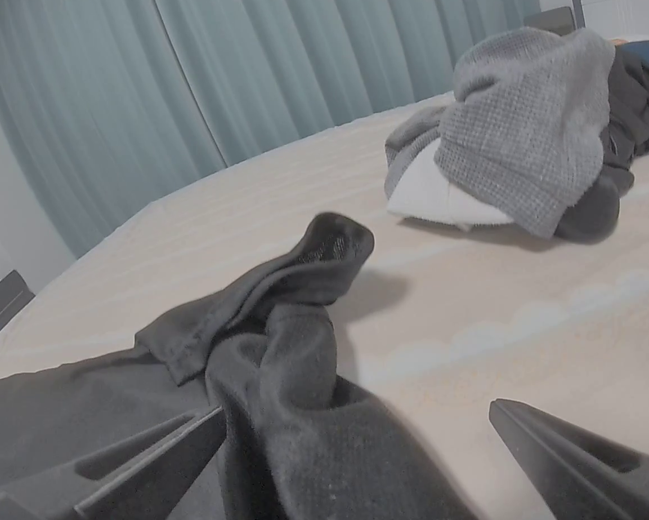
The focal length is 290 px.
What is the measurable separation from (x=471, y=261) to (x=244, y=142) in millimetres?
1462

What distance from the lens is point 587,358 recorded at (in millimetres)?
82

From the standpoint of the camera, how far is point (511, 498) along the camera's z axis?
6.0cm

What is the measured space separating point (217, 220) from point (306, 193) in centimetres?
16.7

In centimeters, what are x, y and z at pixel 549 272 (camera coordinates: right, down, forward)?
(11.4, 0.6, 12.3)

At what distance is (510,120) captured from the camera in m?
0.122

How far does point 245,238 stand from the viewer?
0.332m

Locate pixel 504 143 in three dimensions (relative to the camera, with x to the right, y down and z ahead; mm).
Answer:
(89, -59, 125)

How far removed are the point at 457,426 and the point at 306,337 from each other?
68 mm

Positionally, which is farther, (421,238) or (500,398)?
(421,238)

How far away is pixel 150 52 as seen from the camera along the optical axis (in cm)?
120.8

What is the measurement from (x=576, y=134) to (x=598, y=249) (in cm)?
6.4

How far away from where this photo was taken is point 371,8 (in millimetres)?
1024

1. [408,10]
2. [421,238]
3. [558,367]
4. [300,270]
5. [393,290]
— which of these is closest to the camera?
[558,367]

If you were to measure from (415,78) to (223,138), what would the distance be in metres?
0.976

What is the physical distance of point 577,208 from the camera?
0.397 feet

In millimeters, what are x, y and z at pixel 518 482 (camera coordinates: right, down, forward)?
(57, 68, 63)

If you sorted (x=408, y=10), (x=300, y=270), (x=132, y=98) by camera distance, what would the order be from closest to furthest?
(x=300, y=270)
(x=408, y=10)
(x=132, y=98)

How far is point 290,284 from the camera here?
132 mm

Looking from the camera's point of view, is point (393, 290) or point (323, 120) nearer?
point (393, 290)

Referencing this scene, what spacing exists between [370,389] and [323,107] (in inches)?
54.37

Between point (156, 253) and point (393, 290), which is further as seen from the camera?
point (156, 253)

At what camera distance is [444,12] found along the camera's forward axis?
99.7 centimetres
